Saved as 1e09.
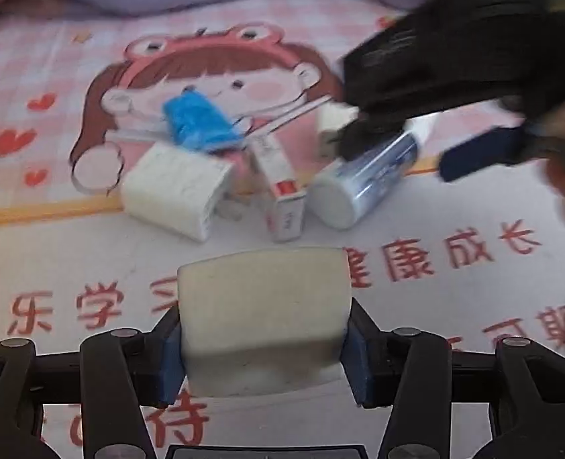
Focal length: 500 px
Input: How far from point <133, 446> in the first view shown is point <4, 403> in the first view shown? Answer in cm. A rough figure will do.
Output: Looks like 3cm.
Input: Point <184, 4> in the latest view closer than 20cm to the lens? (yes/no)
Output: no
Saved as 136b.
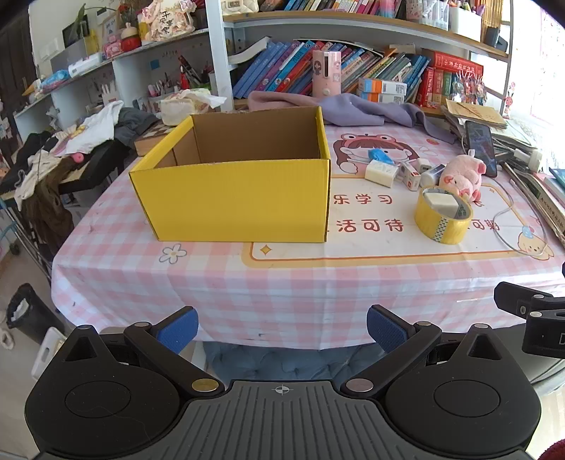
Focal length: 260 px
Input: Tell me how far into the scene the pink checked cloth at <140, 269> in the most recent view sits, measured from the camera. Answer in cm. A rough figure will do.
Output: 32cm.
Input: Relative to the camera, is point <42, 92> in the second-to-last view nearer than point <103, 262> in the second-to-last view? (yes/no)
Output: no
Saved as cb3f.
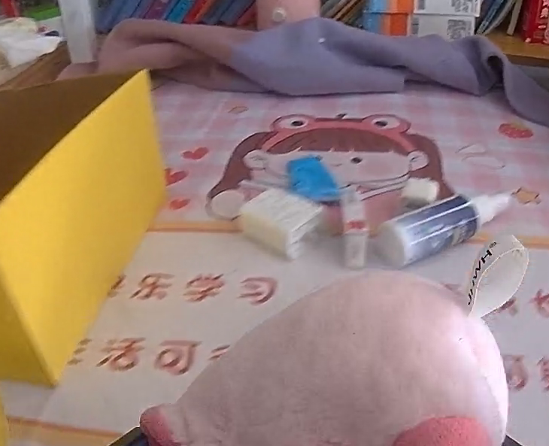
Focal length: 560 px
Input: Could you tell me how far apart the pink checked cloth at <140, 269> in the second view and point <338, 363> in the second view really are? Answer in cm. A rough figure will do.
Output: Around 78cm.
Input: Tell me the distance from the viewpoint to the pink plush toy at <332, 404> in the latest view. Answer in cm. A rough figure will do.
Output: The depth is 10cm.
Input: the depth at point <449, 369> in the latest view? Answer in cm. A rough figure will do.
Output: Approximately 10cm.
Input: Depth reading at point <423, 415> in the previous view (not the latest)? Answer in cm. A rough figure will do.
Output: About 4cm.
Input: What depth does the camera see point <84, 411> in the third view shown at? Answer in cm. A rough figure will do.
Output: 30cm, roughly.
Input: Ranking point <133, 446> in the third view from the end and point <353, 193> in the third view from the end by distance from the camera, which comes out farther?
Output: Point <353, 193> in the third view from the end is further away.
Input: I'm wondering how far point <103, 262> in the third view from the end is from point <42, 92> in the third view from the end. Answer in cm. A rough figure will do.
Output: Best guess: 20cm.
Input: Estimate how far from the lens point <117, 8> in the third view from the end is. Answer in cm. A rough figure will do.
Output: Its depth is about 44cm.
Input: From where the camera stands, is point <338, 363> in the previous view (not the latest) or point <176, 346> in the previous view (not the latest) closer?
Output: The nearer one is point <176, 346> in the previous view (not the latest).
